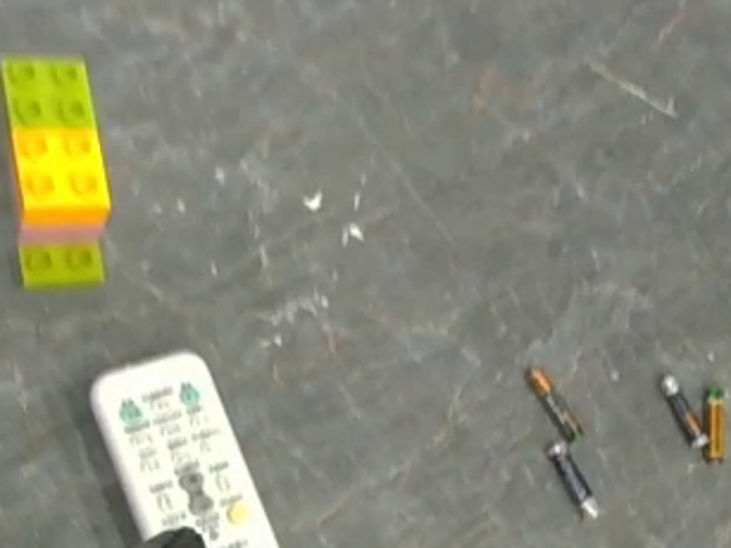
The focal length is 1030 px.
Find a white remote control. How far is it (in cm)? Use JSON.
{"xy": [179, 463], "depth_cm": 42.0}
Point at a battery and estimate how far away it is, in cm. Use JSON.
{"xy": [558, 451], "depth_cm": 53.0}
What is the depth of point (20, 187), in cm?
39.1
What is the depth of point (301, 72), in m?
0.519
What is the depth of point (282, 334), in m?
0.479
